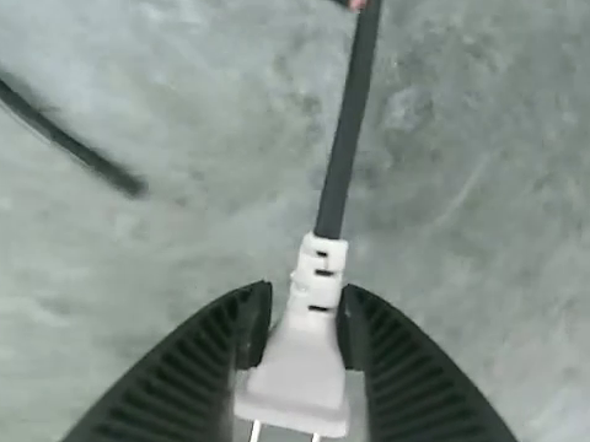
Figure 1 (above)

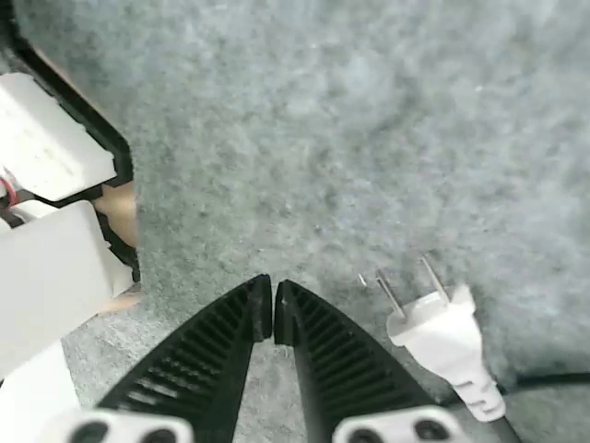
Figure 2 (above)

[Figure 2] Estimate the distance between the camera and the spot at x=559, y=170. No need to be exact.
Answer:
It's roughly 4 in from the lens.
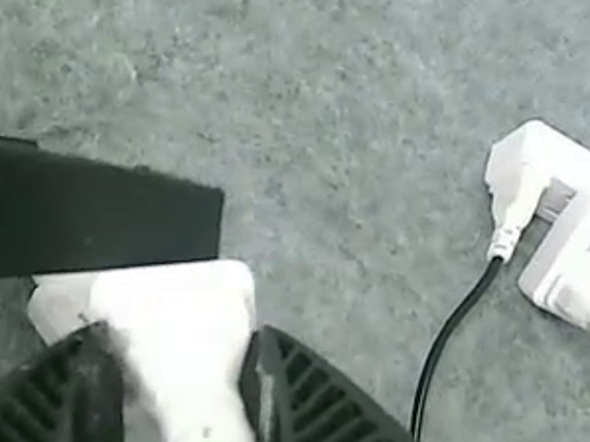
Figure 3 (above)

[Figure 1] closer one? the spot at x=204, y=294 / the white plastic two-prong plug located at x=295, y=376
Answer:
That's the white plastic two-prong plug located at x=295, y=376.
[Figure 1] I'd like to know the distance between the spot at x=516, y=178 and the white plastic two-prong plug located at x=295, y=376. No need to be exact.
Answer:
Looks like 3 in.
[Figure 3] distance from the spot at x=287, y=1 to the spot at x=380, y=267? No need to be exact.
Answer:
Somewhere around 5 in.
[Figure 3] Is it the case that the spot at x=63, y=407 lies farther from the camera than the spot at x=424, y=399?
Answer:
no
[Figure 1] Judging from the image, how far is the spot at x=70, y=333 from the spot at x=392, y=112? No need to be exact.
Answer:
It's about 5 in.
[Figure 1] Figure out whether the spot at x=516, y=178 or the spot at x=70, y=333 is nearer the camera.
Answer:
The spot at x=516, y=178.
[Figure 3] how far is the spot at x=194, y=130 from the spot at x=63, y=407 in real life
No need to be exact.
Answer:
I get 9 in.
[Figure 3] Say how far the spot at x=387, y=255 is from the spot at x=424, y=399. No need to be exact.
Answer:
About 2 in.
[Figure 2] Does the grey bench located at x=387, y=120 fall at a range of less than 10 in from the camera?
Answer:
yes
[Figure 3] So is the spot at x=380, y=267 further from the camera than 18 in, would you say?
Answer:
no
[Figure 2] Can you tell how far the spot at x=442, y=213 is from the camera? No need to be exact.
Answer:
4 in.
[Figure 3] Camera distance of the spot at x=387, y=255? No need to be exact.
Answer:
It's about 14 in away.
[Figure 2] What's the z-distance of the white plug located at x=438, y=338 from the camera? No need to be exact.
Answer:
It's 5 in away.
